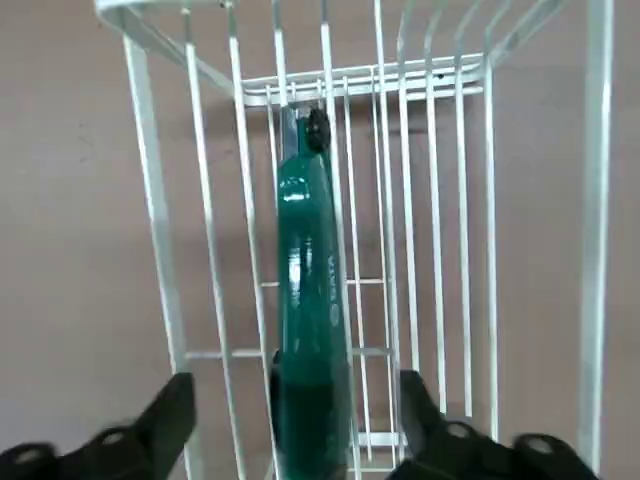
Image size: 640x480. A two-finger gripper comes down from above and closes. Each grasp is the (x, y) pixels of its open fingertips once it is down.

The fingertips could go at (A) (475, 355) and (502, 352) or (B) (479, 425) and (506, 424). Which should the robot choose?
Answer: B

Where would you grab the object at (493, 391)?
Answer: [[464, 417], [523, 404]]

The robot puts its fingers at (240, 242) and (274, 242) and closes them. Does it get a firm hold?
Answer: Yes

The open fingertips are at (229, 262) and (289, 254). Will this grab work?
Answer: Yes

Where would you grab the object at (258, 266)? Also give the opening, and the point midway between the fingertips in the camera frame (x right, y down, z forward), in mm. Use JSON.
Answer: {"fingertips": [[243, 256], [273, 255]], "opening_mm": 26, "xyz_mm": [-52, 12, 319]}

